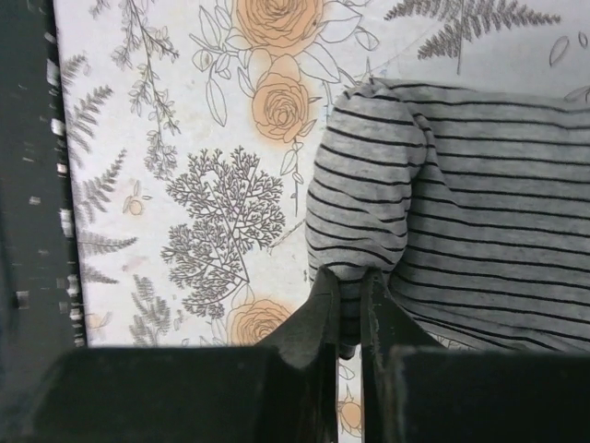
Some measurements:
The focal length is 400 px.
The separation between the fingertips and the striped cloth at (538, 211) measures 0.071 m.
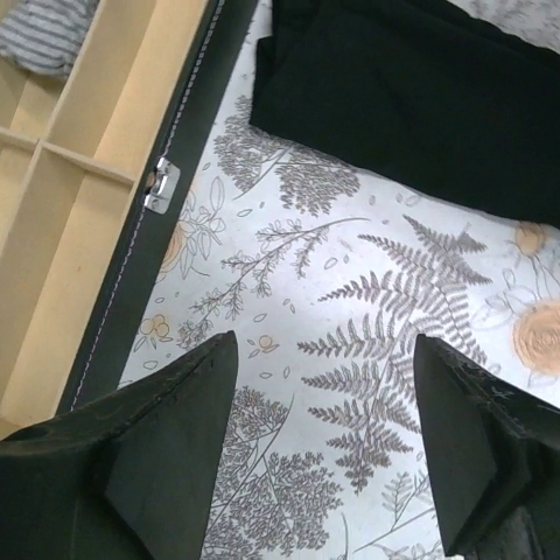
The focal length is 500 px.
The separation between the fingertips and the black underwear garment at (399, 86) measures 0.190 m.
